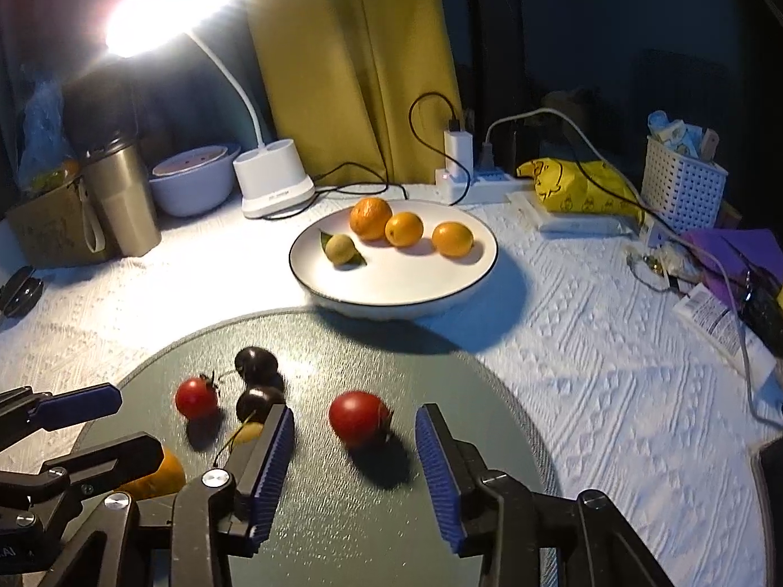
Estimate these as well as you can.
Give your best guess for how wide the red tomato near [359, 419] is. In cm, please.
Roughly 2.9 centimetres.
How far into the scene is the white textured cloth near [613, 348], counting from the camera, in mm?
Roughly 202 millimetres.
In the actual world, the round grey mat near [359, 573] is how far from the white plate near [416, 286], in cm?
Roughly 21.0 centimetres.
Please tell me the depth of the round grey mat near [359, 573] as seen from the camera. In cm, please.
Roughly 12.7 centimetres.
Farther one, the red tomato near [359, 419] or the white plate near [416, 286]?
The white plate.
